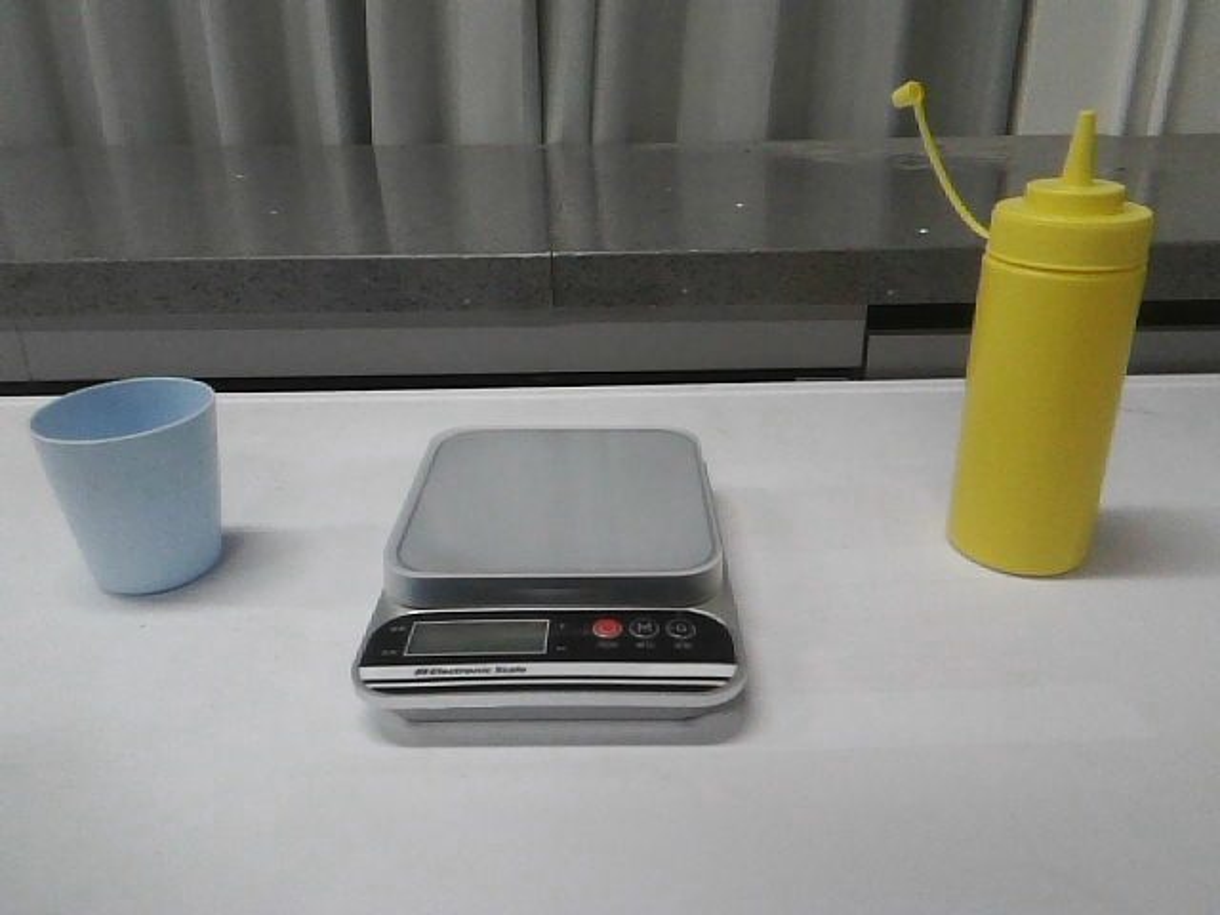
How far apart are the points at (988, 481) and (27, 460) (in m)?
0.538
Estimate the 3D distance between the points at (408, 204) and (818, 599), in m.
0.970
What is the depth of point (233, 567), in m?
0.450
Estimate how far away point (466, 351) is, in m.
0.667
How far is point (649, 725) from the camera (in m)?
0.346
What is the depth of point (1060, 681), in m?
0.364
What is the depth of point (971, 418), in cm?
43.3
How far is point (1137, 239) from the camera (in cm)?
37.7
